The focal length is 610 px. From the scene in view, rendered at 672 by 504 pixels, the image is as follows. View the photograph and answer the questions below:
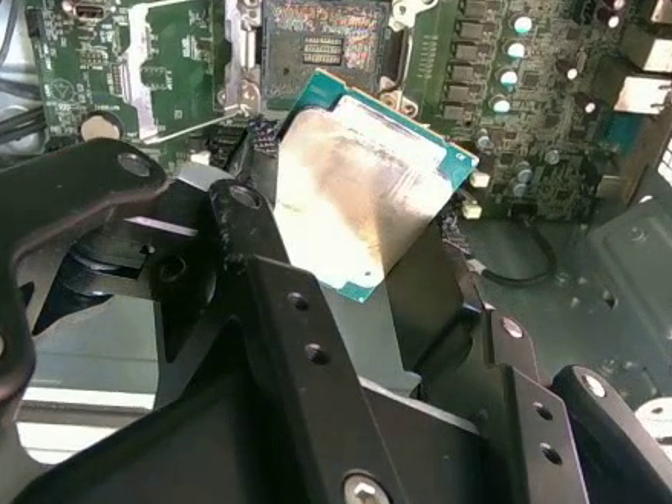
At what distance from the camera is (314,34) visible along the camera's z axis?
287mm

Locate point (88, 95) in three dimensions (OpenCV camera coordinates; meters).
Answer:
(-0.127, -0.080, 0.304)

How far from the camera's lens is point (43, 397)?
0.218 meters

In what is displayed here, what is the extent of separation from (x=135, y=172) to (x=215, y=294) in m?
0.025

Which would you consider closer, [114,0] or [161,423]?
[161,423]

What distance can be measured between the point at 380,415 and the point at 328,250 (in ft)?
0.235

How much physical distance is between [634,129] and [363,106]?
225 millimetres

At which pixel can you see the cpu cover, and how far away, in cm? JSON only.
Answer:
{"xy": [178, 57], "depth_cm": 29.4}

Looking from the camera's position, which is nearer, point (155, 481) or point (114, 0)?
point (155, 481)

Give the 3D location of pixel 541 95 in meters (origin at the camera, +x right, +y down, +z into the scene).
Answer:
(0.104, -0.079, 0.311)

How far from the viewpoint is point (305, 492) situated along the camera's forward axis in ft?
0.199

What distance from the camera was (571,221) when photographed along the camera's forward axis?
0.356 metres

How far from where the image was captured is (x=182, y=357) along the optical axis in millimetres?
102

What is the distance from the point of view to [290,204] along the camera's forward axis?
144 millimetres

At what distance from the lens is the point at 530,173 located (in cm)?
33.2

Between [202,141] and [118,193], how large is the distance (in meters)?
0.219

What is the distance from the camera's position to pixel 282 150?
13.8 centimetres

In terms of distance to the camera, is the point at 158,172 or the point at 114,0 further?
the point at 114,0
